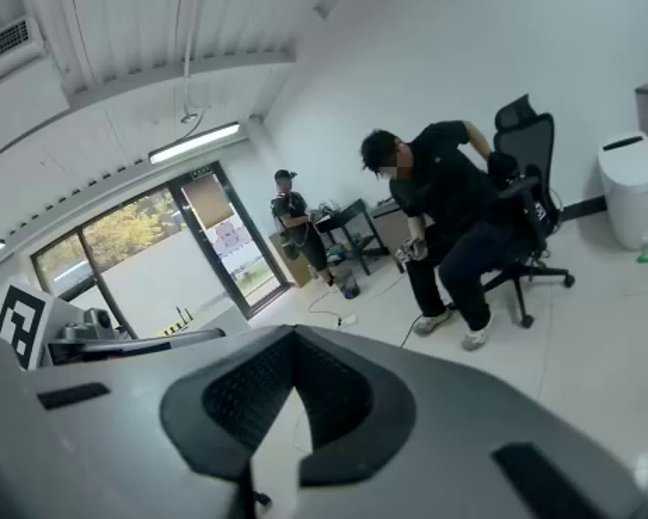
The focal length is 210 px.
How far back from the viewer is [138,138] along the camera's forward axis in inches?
68.49

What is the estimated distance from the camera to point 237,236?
3.35 meters

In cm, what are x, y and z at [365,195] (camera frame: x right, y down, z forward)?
(52.3, -77.3, 254.0)

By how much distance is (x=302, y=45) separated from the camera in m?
1.69

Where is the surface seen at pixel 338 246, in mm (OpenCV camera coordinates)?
(214, -188, 3071)

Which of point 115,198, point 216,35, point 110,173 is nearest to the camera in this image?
point 216,35

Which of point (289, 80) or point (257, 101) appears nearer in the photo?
point (289, 80)

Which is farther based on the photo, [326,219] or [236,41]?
[326,219]

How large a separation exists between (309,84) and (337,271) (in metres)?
2.42

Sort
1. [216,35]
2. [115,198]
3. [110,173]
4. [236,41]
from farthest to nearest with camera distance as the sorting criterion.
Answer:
1. [115,198]
2. [110,173]
3. [236,41]
4. [216,35]

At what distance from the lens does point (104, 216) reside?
2.25m

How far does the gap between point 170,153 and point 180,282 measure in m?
2.01

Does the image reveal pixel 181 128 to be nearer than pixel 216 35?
No

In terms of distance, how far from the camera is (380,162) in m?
0.99

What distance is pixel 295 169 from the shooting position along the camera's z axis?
10.196ft

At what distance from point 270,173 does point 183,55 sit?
2.18 metres

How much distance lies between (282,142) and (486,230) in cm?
299.6

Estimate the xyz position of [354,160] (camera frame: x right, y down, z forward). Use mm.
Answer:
(380, -1147, 2332)

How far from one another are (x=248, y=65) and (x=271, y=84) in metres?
0.77

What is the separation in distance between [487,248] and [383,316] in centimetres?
108.5

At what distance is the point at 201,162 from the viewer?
281.2 centimetres

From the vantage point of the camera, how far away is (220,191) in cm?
316.4

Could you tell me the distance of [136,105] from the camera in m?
1.30
